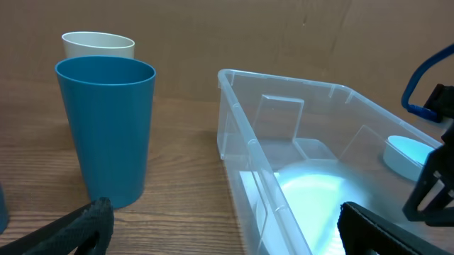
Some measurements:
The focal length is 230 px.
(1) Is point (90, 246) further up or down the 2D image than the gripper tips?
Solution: Down
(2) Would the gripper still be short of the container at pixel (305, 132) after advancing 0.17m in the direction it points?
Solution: Yes
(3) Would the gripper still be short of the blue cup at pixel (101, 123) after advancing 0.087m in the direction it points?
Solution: Yes
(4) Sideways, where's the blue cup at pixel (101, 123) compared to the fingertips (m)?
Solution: left by 0.118
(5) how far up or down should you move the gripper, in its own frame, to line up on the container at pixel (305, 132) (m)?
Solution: down by 0.158
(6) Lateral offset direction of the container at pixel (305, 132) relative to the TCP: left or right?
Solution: right
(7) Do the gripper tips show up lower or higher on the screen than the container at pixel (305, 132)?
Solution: Lower
